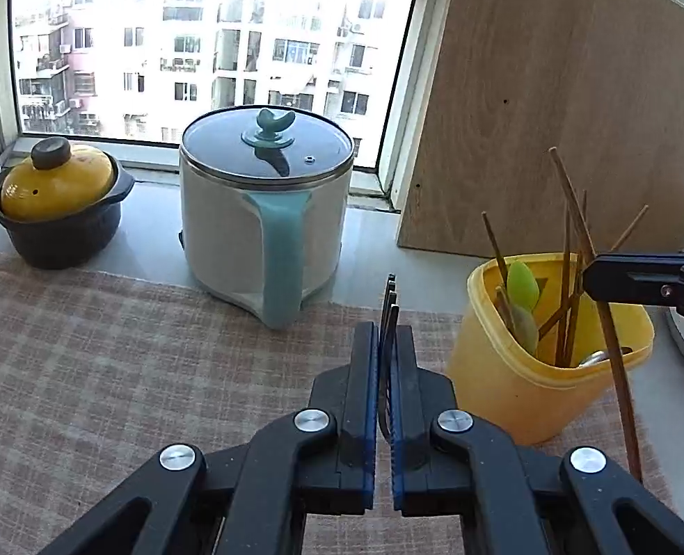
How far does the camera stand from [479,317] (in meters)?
0.267

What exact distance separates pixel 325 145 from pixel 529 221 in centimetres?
29.5

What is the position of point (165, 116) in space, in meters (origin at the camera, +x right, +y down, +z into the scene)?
(-0.270, -0.232, 0.572)

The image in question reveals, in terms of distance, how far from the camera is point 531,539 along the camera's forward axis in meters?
0.051

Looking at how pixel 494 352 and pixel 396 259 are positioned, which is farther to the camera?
pixel 396 259

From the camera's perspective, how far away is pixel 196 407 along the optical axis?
0.331 meters

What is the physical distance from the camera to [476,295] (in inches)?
11.01

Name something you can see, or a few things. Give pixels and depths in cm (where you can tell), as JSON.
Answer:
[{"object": "yellow utensil holder", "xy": [525, 387], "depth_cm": 24.6}, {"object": "chopstick", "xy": [616, 352]}, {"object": "checked cloth", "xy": [31, 380], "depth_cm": 30.6}, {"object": "metal fork", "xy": [390, 307]}]

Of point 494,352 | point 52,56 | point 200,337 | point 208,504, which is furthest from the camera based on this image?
point 52,56

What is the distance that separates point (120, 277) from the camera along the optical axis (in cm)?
41.9

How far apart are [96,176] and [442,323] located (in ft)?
1.343

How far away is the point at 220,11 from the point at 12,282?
0.426m

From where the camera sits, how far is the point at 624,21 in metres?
0.367

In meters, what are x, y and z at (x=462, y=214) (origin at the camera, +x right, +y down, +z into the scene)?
(0.150, -0.077, 0.515)

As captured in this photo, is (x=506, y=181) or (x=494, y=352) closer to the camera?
(x=494, y=352)

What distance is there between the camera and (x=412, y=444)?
77 millimetres

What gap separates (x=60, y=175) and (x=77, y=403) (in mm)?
234

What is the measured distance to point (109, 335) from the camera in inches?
14.34
